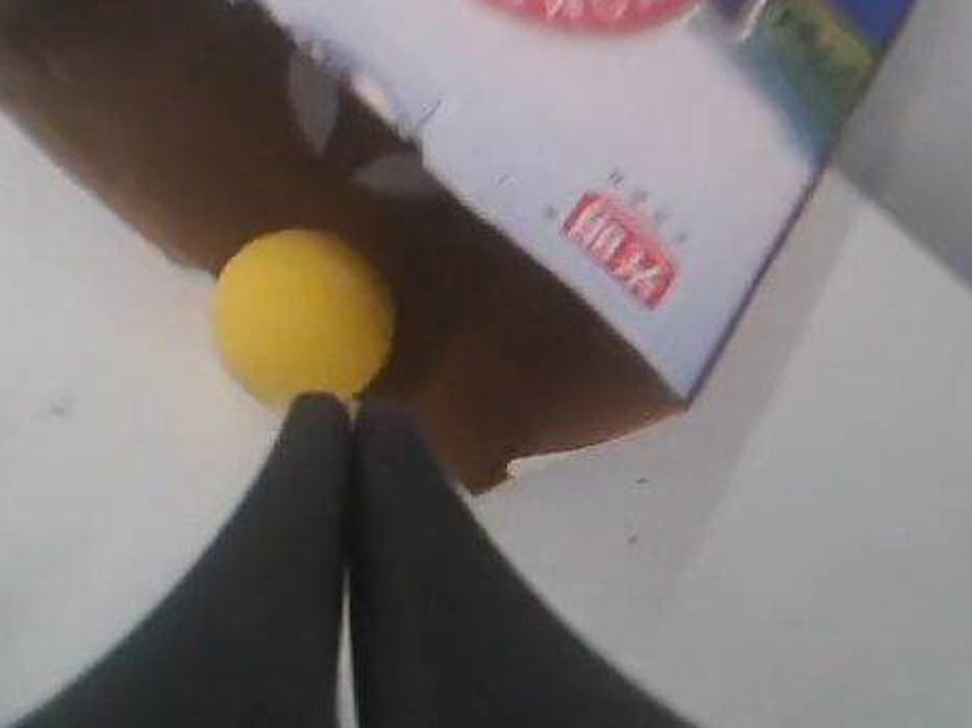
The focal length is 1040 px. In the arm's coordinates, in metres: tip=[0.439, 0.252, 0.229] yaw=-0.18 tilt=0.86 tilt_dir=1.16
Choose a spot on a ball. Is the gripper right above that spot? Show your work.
Ball: at (300, 317)
Where the gripper would land: (149, 686)
Gap right in the picture ≈ 0.029 m
Gap up in the picture ≈ 0.100 m
Picture right, in the arm's axes = (cos(yaw), sin(yaw)) = (cos(-0.18), sin(-0.18)) = (0.984, -0.179)
Picture up, in the arm's axes = (-sin(yaw), cos(yaw)) = (0.179, 0.984)
Move = gap right × picture right + gap up × picture up = 0.029 × (0.984, -0.179) + 0.100 × (0.179, 0.984) = (0.046, 0.093) m
New position = tip + move = (0.439, 0.252) + (0.046, 0.093) = (0.485, 0.345) m
Distance to move = √(0.046² + 0.093²) = 0.104 m
Lined up (within 0.02 m)? 0.104 ≥ 0.02, so no
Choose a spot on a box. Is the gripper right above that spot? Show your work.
Box: at (531, 37)
Where the gripper would land: (149, 686)
Gap right in the picture ≈ 0.070 m
Gap up in the picture ≈ 0.152 m
Picture right, in the arm's axes = (cos(yaw), sin(yaw)) = (cos(-0.18), sin(-0.18)) = (0.984, -0.179)
Picture up, in the arm's axes = (-sin(yaw), cos(yaw)) = (0.179, 0.984)
Move = gap right × picture right + gap up × picture up = 0.070 × (0.984, -0.179) + 0.152 × (0.179, 0.984) = (0.096, 0.137) m
New position = tip + move = (0.439, 0.252) + (0.096, 0.137) = (0.535, 0.389) m
Distance to move = √(0.096² + 0.137²) = 0.167 m
Lined up (within 0.02 m)? 0.167 ≥ 0.02, so no
